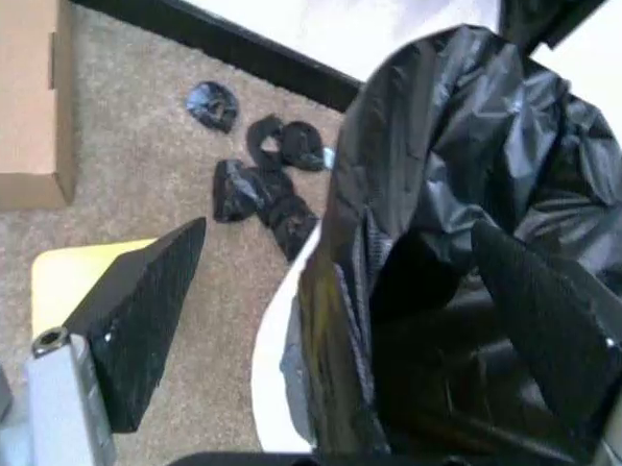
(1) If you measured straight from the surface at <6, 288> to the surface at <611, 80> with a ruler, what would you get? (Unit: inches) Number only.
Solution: 28.2
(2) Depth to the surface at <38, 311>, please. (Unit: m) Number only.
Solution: 0.287
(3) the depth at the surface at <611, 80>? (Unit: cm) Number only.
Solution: 44.4
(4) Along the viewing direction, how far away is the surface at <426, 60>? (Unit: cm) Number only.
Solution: 17.4
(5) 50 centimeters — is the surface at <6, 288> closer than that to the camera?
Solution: yes
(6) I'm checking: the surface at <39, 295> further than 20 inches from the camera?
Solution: no
